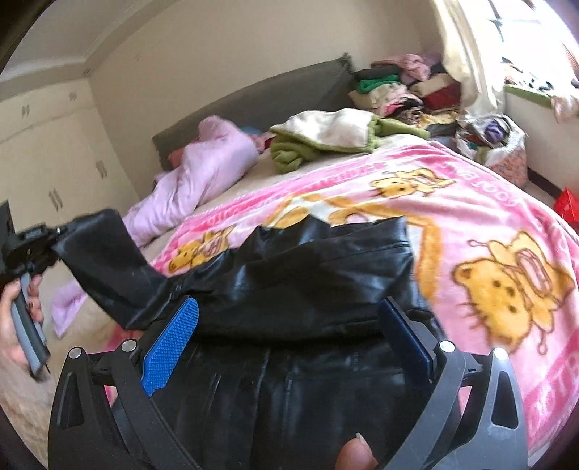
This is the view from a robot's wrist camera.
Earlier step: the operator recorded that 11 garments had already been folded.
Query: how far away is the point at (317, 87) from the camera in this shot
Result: 166.2 centimeters.
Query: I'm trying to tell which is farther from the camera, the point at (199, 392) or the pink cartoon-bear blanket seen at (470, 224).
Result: The pink cartoon-bear blanket seen at (470, 224).
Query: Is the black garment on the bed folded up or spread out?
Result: The black garment is spread out.
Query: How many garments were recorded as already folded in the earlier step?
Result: It was recorded that 11 garments had already been folded.
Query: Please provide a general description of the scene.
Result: The photo shows a bedroom with a bed covered by a pink blanket printed with yellow cartoon animals. A shiny black garment is spread across the bed, and pillows, a green and white cloth and a pile of folded clothes lie beyond it. Pale cabinets stand on the left, and a curtained window is on the right.
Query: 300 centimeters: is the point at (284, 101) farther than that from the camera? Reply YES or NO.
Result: NO.
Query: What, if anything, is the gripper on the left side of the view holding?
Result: It is holding the end of a sleeve of the shiny black garment.
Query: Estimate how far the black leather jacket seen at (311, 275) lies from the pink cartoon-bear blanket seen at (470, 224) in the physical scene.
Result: 30.3 centimeters.
